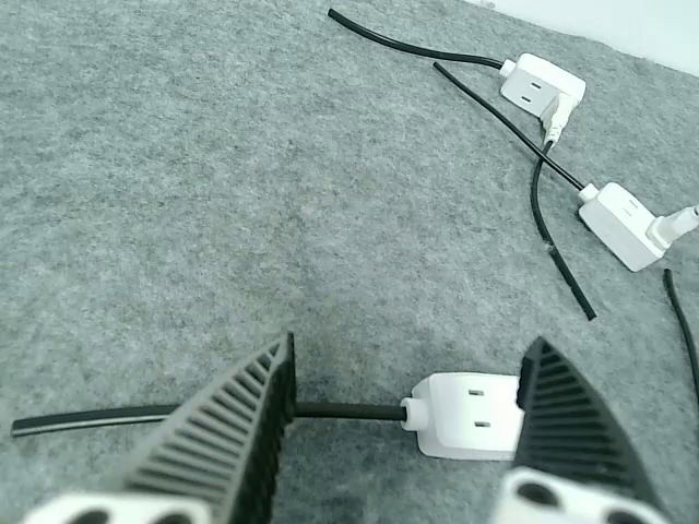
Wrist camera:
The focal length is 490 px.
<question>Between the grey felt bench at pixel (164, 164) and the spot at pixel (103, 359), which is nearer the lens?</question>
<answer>spot at pixel (103, 359)</answer>
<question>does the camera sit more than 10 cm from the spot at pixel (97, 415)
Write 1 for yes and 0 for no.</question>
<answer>1</answer>
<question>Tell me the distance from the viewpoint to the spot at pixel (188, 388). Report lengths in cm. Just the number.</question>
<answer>17.4</answer>
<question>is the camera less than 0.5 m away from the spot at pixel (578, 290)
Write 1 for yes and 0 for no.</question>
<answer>1</answer>
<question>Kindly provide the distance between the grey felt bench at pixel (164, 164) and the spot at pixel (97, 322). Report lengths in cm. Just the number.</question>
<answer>8.1</answer>
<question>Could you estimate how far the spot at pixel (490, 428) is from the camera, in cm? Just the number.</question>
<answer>18.2</answer>
